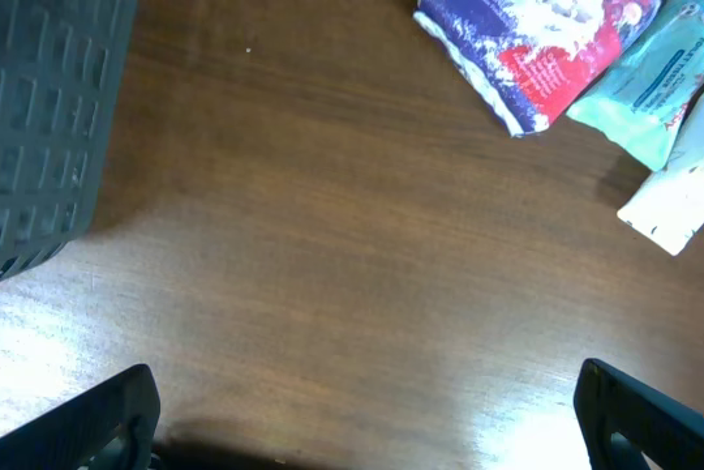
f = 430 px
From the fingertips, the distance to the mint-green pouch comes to 14.3 inches.
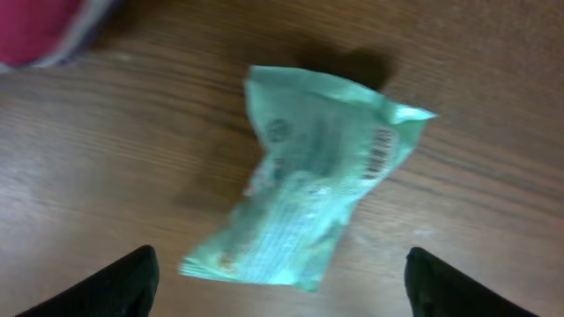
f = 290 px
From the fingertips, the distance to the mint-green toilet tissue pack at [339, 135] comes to 2.1 inches.
